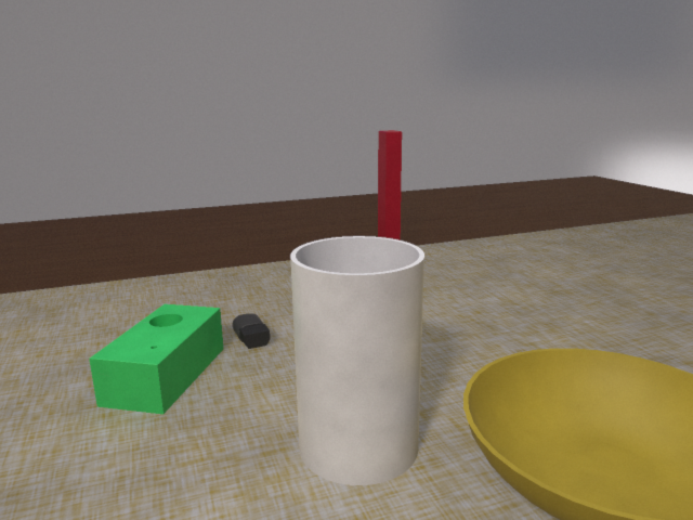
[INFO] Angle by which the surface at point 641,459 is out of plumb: 89°
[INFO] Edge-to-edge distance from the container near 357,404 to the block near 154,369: 0.104m
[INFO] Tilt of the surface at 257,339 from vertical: 0°
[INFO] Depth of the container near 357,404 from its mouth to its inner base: 0.124m
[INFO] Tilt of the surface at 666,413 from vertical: 43°
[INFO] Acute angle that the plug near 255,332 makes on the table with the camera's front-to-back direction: 23°
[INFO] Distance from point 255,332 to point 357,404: 0.200m
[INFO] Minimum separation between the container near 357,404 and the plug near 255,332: 0.123m
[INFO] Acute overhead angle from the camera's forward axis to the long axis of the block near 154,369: 12°
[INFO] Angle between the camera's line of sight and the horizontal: 17°
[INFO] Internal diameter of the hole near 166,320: 0.026m
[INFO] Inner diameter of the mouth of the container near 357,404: 0.071m
